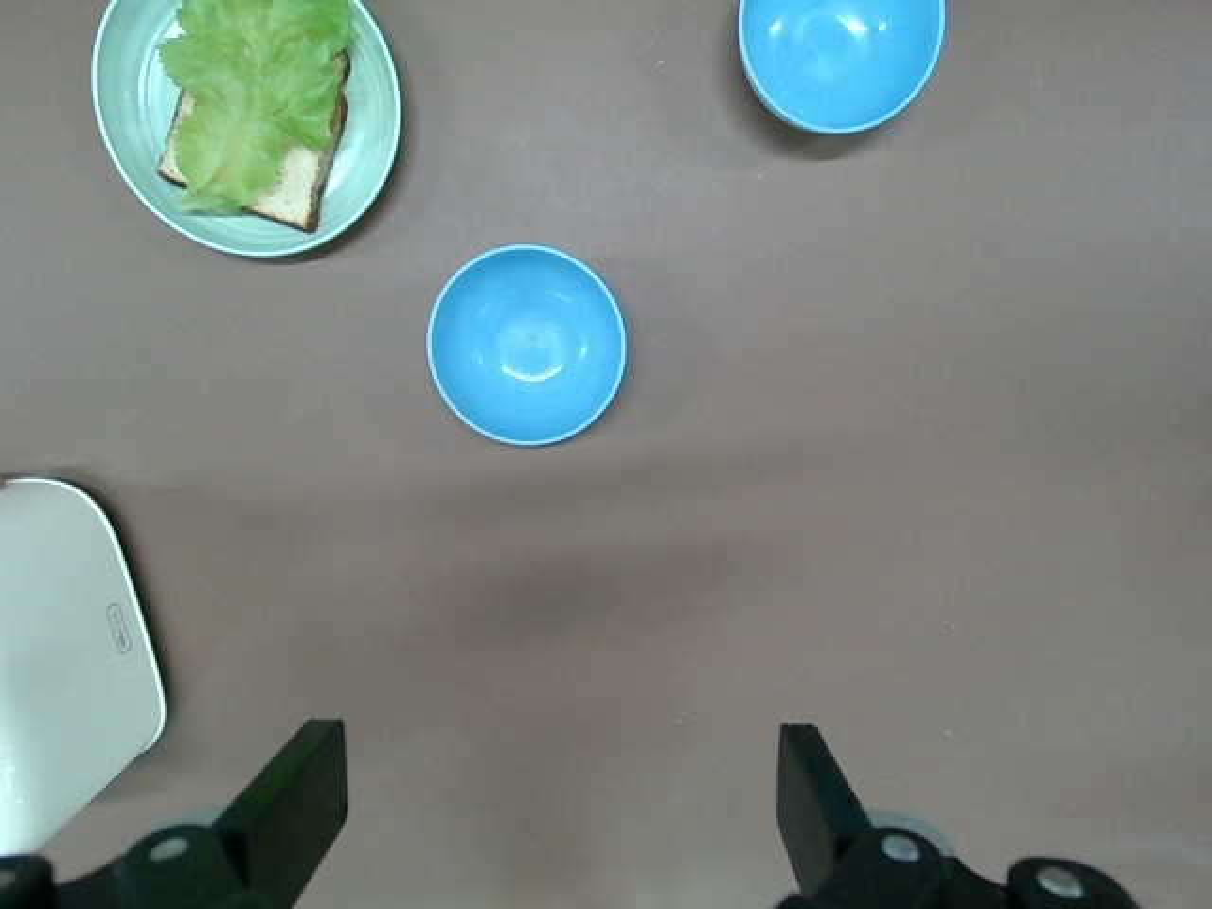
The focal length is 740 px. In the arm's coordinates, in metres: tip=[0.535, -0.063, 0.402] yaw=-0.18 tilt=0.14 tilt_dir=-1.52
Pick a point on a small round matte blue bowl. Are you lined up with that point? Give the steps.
Small round matte blue bowl: at (527, 336)
Where the gripper would land: (580, 425)
Error right in the picture ≈ -0.036 m
Error up in the picture ≈ 0.069 m
Picture right, in the arm's axes = (cos(yaw), sin(yaw)) = (cos(-0.18), sin(-0.18)) = (0.984, -0.179)
Picture up, in the arm's axes = (-sin(yaw), cos(yaw)) = (0.179, 0.984)
Move = error right × picture right + error up × picture up = -0.036 × (0.984, -0.179) + 0.069 × (0.179, 0.984) = (-0.023, 0.074) m
Target = tip + move = (0.535, -0.063) + (-0.023, 0.074) = (0.512, 0.011) m
Length of the move = √((-0.023)² + 0.074²) = 0.077 m
Lined up (within 0.02 m)? 0.077 ≥ 0.02, so no
